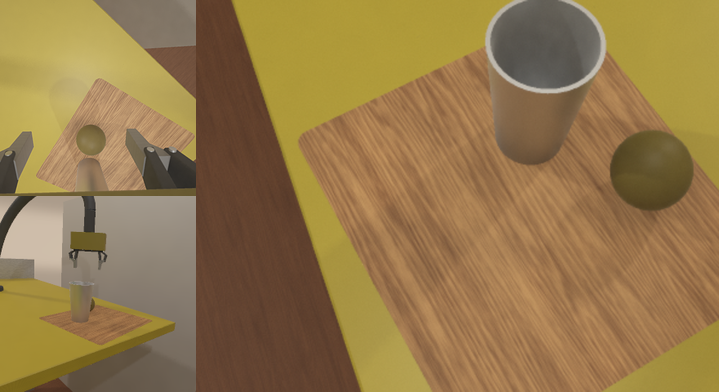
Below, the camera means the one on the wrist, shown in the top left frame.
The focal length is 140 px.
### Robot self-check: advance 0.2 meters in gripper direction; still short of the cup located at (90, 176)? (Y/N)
N

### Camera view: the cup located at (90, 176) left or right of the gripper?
right

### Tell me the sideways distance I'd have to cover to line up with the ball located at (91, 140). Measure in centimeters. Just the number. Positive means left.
-2.2

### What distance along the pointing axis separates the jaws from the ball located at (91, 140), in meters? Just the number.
0.094

